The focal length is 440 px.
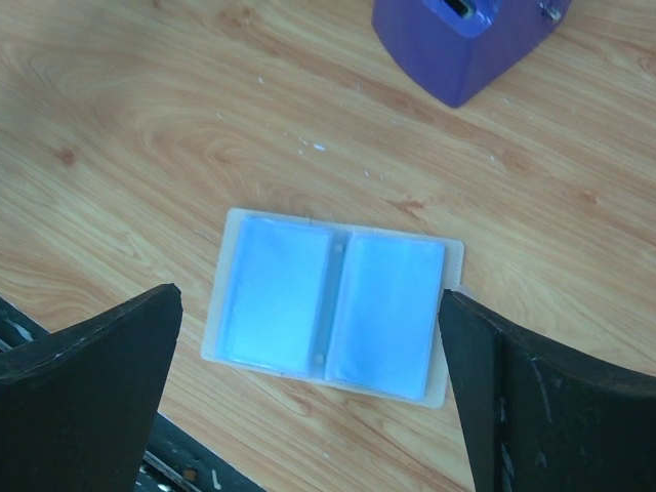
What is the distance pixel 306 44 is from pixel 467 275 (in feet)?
0.657

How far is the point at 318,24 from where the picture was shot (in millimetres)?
322

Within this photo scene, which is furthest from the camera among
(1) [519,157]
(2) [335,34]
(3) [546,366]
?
(2) [335,34]

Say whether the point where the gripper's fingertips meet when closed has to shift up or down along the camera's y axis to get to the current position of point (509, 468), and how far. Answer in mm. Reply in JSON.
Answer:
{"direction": "down", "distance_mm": 29}

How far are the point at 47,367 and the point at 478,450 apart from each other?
9.8 centimetres

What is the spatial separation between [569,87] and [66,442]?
32.4 cm

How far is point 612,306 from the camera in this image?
262mm

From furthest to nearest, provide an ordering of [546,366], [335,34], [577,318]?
[335,34] → [577,318] → [546,366]

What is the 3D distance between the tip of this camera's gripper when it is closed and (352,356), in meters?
0.134

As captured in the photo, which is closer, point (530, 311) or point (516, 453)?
point (516, 453)

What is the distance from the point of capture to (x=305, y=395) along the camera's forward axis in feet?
0.923

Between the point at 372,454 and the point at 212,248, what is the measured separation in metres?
0.170

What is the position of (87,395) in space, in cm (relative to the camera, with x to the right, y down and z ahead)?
(-5.1, 3.1, 9.2)

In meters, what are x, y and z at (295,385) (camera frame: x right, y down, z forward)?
(-0.021, 0.090, 0.283)

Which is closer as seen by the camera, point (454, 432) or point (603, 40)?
point (454, 432)

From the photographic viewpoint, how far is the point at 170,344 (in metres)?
0.139

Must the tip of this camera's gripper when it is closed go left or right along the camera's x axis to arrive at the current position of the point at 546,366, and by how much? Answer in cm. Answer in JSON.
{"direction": "right", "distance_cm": 4.7}

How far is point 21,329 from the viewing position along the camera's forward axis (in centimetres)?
32.8

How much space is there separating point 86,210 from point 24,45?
0.530 feet

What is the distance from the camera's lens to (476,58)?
0.251 m

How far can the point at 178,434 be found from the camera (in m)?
0.292

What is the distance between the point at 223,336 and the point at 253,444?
0.233 ft

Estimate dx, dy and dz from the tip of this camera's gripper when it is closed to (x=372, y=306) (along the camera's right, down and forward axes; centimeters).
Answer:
(3.4, 2.0, 12.3)

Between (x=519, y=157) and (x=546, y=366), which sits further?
(x=519, y=157)

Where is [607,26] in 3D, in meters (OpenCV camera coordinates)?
(0.185, -0.146, 0.289)

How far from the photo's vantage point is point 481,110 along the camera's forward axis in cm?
29.3

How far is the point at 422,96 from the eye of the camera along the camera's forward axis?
0.301 meters
